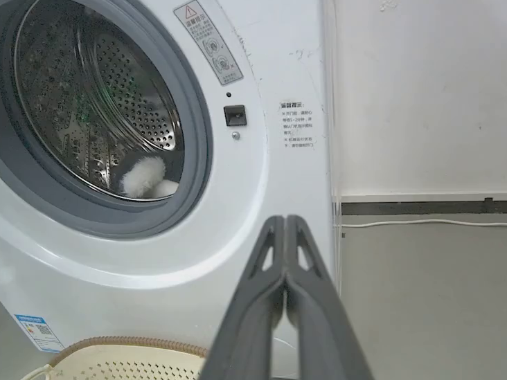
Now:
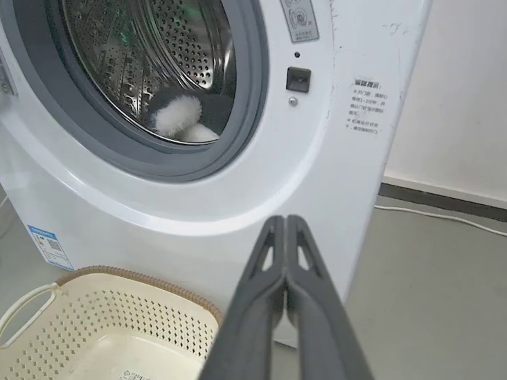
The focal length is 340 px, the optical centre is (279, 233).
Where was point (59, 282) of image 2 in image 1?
[51, 363]
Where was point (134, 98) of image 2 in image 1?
[102, 172]
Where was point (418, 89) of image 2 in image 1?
[363, 112]
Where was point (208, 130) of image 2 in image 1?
[174, 184]
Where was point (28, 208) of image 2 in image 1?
[14, 299]
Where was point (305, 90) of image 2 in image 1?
[244, 123]
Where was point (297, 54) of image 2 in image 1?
[228, 94]
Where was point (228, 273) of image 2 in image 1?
[216, 314]
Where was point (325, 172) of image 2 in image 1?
[281, 192]
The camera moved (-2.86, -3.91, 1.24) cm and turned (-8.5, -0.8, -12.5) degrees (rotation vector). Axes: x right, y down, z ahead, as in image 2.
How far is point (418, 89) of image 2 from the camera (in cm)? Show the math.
Same point in image 1: (363, 112)
Lens distortion: small
Without the rotation = (363, 112) rotated by (8.5, 0.8, 12.5) degrees = (405, 75)
Shift in y = 75 - 89 = -14 px
Pixels from centre = 75 - 233 = -158 px
Depth = (focal length * move down - pixels from centre * move ahead) / shift = (340 * (-3.91) - (-158) * 1.24) / (-14) = (-1329.4 - (-195.92)) / (-14) = -1133.48 / (-14) = 81.0 cm
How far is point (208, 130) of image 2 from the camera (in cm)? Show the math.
Same point in image 1: (174, 184)
Lens distortion: small
Without the rotation = (174, 184) rotated by (8.5, 0.8, 12.5) degrees = (194, 110)
Shift in y = 110 - 130 = -20 px
Pixels from centre = 110 - 233 = -123 px
Depth = (focal length * move down - pixels from centre * move ahead) / shift = (340 * (-3.91) - (-123) * 1.24) / (-20) = (-1329.4 - (-152.52)) / (-20) = -1176.88 / (-20) = 58.8 cm
